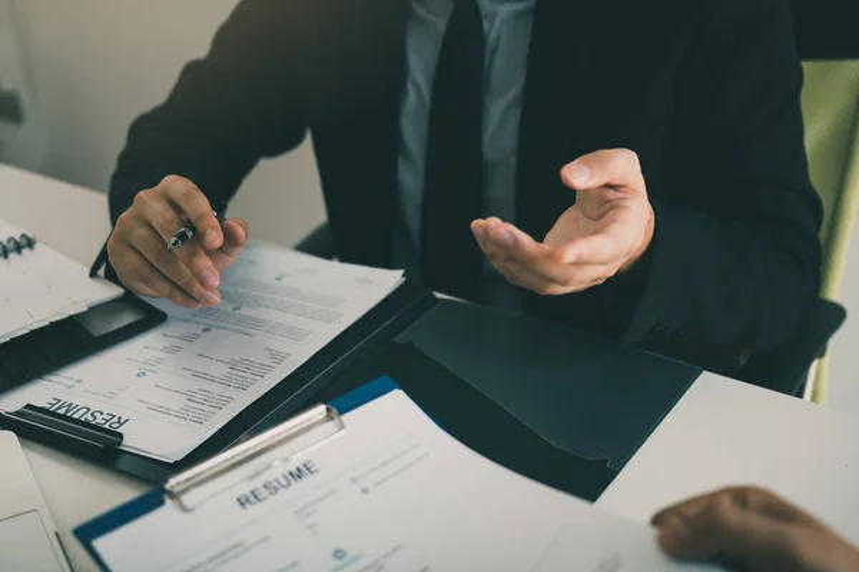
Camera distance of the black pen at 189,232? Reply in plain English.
I'd say 1.069 m.

